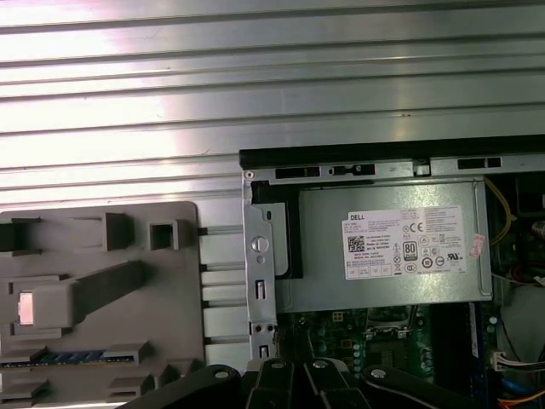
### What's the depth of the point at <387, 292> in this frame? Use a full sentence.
The z-distance from the camera to the point at <387, 292> is 21.2 centimetres.

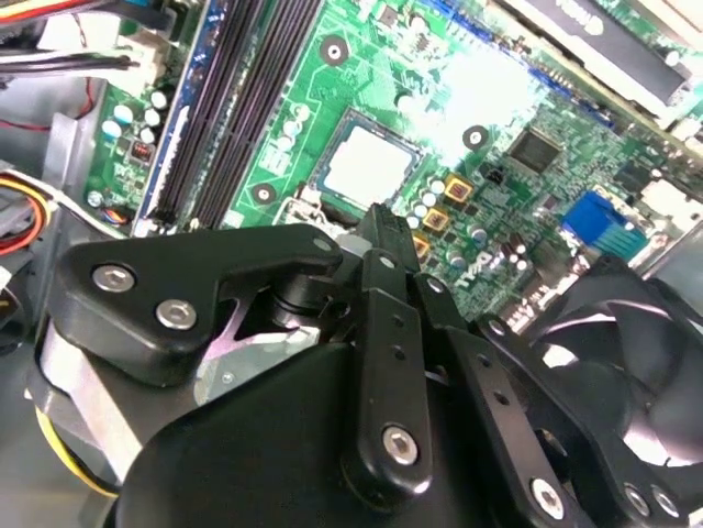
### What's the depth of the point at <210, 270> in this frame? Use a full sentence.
The z-distance from the camera to the point at <210, 270> is 8.5 centimetres.

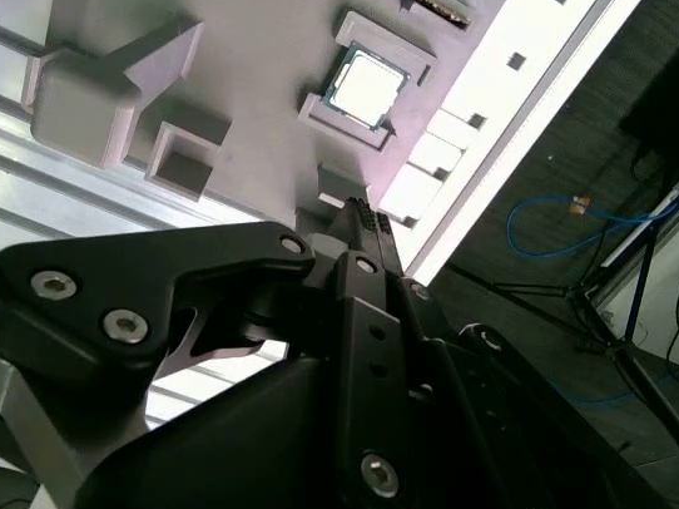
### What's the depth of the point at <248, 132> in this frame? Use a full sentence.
The z-distance from the camera to the point at <248, 132> is 30.3 centimetres.

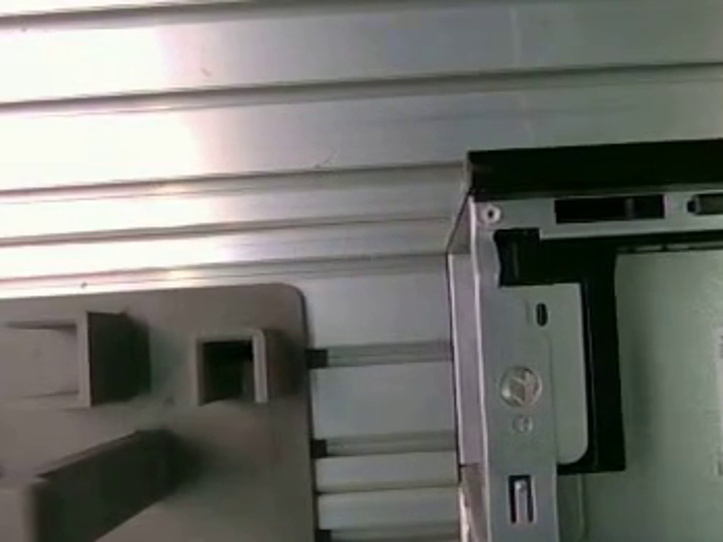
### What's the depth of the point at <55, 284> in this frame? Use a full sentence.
The z-distance from the camera to the point at <55, 284> is 38.2 centimetres.

